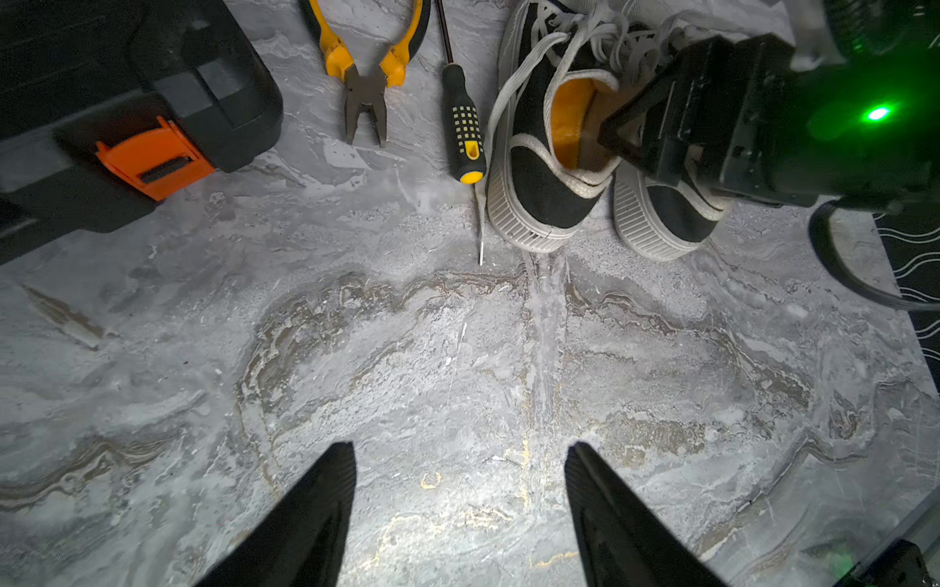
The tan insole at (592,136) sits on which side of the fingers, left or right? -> right
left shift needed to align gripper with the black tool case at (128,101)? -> yes
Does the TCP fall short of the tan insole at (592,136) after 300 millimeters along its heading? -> no
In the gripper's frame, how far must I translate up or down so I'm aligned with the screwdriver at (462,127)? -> 70 millimeters up
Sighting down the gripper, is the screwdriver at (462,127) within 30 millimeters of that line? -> no
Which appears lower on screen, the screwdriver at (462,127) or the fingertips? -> the fingertips
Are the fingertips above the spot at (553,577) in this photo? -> yes
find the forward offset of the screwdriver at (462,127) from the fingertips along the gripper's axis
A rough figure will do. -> 213 millimeters
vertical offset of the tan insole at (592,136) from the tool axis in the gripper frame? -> 63 millimeters up
